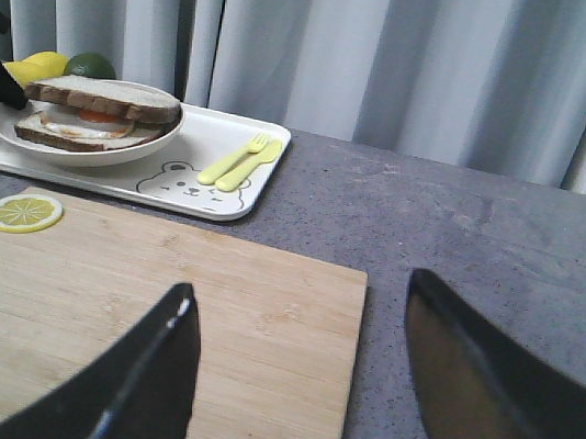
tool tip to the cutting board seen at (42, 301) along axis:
226mm
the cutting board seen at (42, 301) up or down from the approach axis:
down
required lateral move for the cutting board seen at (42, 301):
left
